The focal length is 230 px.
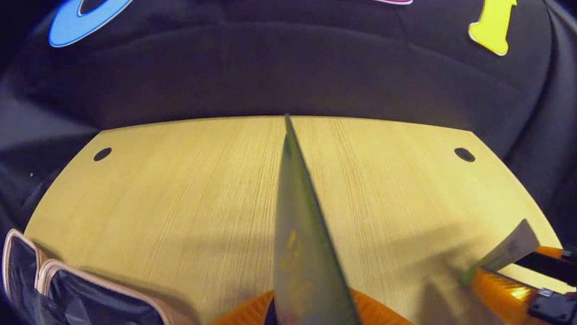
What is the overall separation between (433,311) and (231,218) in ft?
0.954

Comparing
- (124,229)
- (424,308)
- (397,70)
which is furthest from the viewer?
(397,70)

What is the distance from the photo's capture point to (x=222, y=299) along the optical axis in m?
0.192

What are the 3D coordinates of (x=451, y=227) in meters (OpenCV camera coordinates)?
(0.242, 0.103, 0.258)

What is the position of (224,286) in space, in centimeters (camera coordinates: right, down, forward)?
(-7.4, 15.0, 20.5)

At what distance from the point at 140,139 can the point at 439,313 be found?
652 millimetres

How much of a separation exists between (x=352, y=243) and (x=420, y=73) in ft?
1.253

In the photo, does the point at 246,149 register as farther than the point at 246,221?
Yes

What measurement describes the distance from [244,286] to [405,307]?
0.183 m

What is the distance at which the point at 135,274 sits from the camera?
20.5cm

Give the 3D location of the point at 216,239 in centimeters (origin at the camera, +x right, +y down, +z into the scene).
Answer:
(-9.2, 10.5, 25.6)

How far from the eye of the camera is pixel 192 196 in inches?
12.28

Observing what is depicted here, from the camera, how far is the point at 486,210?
0.946 feet

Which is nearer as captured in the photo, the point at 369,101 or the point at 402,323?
the point at 402,323

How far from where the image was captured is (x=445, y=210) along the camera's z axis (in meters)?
0.285

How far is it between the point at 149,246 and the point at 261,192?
0.604 ft

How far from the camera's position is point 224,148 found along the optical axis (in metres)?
0.405

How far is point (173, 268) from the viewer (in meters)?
0.219

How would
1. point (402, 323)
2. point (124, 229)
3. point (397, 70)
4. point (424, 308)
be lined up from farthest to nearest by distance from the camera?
point (397, 70) > point (124, 229) > point (424, 308) > point (402, 323)

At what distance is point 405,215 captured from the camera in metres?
0.281

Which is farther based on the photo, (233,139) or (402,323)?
(233,139)

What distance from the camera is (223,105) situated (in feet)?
1.484

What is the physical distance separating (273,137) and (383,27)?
1.032 feet
